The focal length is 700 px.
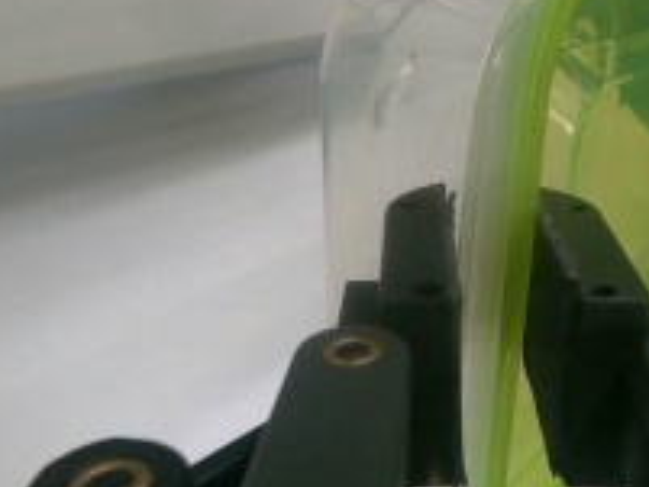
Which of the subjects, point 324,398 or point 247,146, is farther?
point 247,146

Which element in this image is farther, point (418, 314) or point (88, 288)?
point (88, 288)

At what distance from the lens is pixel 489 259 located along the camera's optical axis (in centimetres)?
9.9

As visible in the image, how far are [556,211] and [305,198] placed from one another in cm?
23.4

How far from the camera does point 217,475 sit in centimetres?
7.0

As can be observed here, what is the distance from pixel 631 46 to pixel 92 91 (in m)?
0.219

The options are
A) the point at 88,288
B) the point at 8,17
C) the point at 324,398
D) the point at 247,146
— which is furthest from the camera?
the point at 247,146

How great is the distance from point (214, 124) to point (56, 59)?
0.224 ft

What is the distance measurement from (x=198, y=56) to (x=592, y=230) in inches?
10.44

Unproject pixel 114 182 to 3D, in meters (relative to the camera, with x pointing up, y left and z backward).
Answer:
(0.024, 0.080, -0.291)

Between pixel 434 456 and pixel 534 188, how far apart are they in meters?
0.040

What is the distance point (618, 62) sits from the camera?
0.540ft

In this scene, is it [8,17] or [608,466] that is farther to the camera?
[8,17]

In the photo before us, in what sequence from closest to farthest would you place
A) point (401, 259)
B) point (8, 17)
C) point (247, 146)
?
point (401, 259) < point (8, 17) < point (247, 146)

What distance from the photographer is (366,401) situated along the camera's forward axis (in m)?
0.067

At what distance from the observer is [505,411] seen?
0.105 meters

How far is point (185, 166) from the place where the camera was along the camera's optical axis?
1.019ft

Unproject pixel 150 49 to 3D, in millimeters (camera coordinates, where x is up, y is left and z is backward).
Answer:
(83, 73, -318)

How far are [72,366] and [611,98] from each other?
7.40 inches

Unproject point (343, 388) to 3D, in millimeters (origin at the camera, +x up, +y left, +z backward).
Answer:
(-14, -2, -70)

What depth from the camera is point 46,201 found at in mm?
274

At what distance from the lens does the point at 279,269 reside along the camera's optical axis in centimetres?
30.2

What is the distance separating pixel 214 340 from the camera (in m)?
0.270
